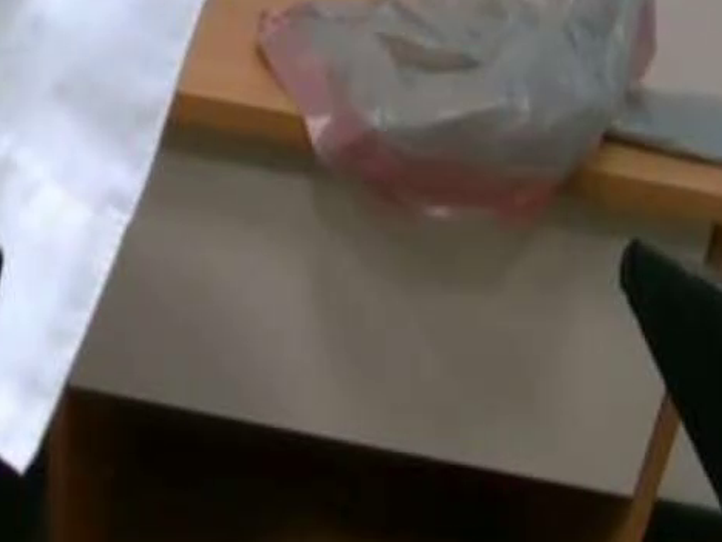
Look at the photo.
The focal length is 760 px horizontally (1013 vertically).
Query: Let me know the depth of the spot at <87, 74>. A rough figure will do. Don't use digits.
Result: Sixteen centimetres.
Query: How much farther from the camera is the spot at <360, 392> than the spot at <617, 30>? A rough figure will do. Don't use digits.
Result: Seven centimetres.
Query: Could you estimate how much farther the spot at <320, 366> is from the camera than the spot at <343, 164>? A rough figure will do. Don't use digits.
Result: Eight centimetres.
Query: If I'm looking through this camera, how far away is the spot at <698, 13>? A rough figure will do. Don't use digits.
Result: Seventy-four centimetres.
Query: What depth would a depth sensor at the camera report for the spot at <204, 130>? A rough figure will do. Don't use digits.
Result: Forty centimetres.
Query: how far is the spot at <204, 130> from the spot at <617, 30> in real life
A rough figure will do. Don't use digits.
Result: Twenty-one centimetres.
